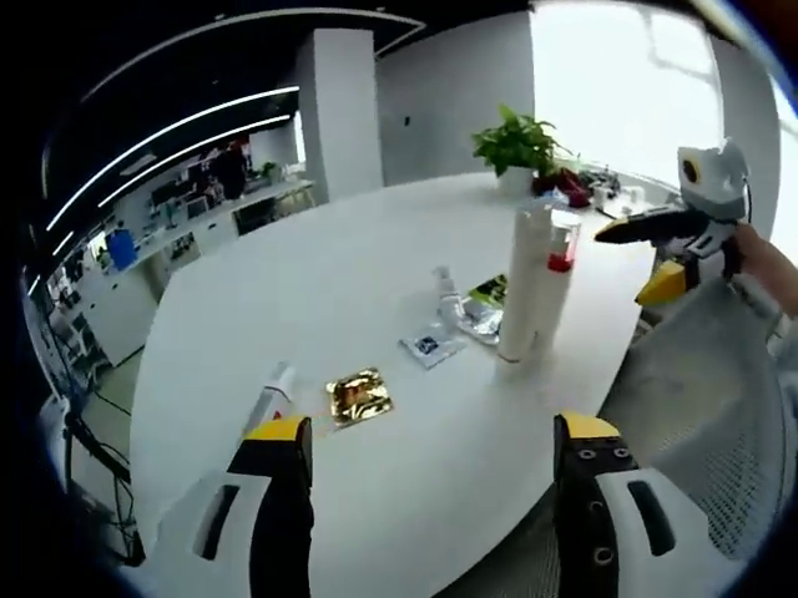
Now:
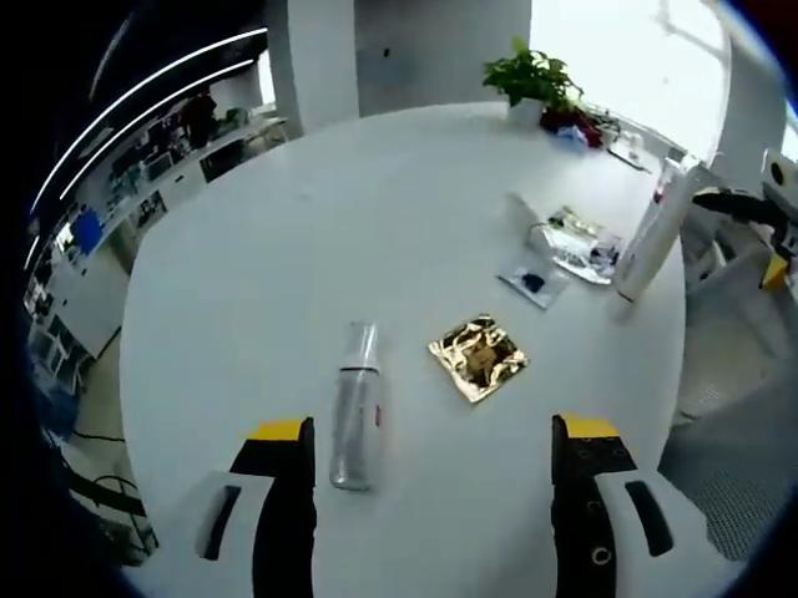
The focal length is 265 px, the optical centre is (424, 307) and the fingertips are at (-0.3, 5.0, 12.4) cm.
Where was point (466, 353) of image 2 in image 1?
[347, 393]
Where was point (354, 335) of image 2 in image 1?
[279, 370]
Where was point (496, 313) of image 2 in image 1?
[384, 368]
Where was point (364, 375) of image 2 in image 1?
[276, 394]
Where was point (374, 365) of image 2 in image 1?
[286, 392]
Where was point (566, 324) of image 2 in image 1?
[445, 381]
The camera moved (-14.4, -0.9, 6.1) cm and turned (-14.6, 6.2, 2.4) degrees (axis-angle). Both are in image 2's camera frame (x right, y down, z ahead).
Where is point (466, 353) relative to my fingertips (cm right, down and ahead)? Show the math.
In image 1: (347, 393)
Lens distortion: small
With the camera's turn undone = (347, 393) rotated by (14.6, -6.2, -2.4) degrees = (322, 328)
Disparity in x = 322 - 466 = -144 px
Pixels from centre = 322 - 424 = -102 px
Depth = (focal length × move right - pixels from centre × move ahead) / disparity = (265 × (-14.4) - (-102) × 6.1) / (-144) = (-3816 - (-622.2)) / (-144) = -3193.8 / (-144) = 22.2 cm
Right of the camera = (x - centre x) × depth / focal length = (466 - 424) × 22.2 / 265 = 3.5 cm
Down from the camera = (y - centre y) × depth / focal length = (353 - 307) × 22.2 / 265 = 3.9 cm
Offset = (right, down, depth) - fingertips = (3.5, 3.9, 22.2) - (-0.3, 5.0, 12.4) = (3.8, -1.1, 9.8) cm
Would the fingertips close on that exact spot? no
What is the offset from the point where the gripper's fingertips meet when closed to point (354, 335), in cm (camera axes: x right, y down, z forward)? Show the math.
In image 1: (279, 370)
Lens distortion: too large to triangulate
Estimated depth ≈ 19.6 cm
Right of the camera ≈ -5.4 cm
Down from the camera ≈ 2.1 cm
Offset = (right, down, depth) - fingertips = (-5.4, 2.1, 19.6) - (-0.3, 5.0, 12.4) = (-5.1, -2.9, 7.2) cm
Would the fingertips close on that exact spot? no
